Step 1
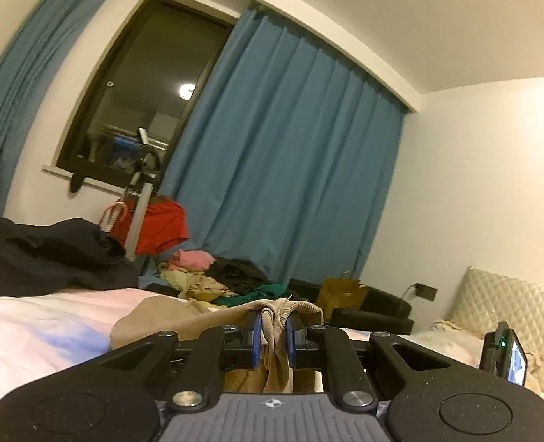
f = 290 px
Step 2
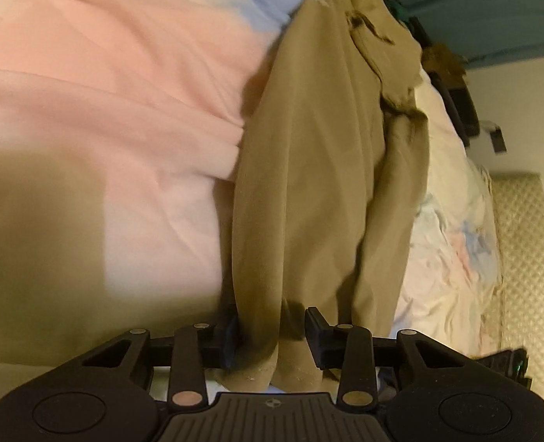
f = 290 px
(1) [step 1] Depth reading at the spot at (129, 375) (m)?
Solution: Roughly 0.06 m from the viewpoint.
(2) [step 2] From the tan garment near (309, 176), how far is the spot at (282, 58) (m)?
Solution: ~0.09 m
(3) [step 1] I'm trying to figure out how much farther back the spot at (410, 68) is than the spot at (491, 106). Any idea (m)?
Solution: The gap is 0.40 m.
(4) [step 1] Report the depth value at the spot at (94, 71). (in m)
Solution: That's 1.47 m.
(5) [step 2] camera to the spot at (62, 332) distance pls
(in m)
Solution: 0.09 m.
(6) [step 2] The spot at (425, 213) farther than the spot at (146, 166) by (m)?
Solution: It's 0.31 m deeper.
